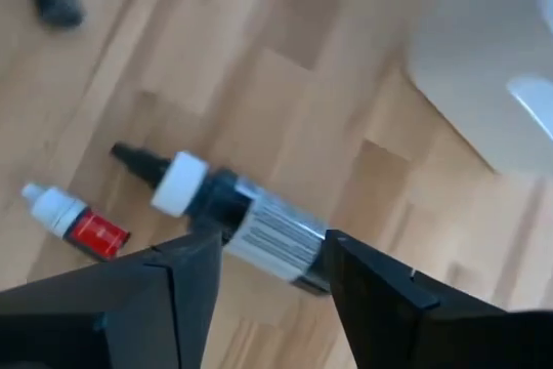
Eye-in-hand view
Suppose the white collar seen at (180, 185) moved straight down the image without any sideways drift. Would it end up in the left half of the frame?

yes

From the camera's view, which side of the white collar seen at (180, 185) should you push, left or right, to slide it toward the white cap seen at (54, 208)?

right

